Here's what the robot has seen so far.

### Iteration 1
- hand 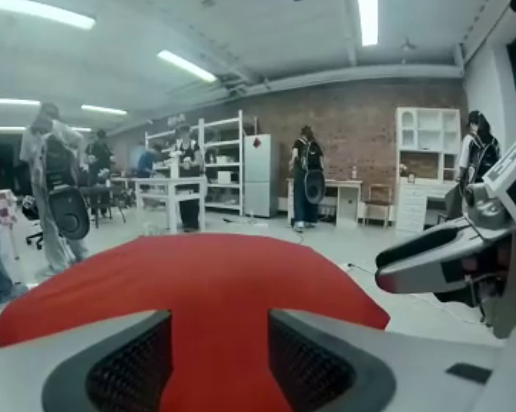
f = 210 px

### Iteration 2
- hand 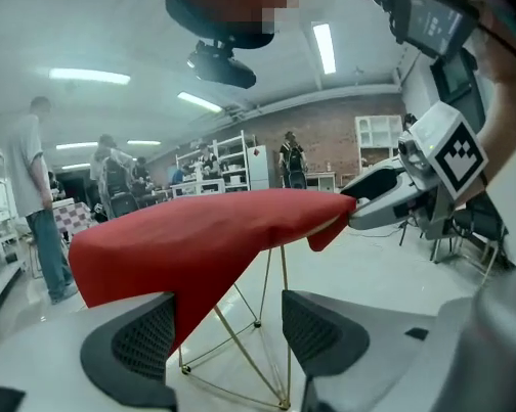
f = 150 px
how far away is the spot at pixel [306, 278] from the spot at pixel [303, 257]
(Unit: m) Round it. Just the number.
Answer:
0.3
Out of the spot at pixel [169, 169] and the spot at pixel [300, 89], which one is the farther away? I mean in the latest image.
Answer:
spot at pixel [169, 169]
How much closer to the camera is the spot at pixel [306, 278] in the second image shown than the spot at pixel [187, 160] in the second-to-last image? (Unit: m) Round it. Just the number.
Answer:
1.7
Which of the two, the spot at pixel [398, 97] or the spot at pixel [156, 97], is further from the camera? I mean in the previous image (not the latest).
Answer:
spot at pixel [156, 97]
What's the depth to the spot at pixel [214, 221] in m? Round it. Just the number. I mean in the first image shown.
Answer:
3.7
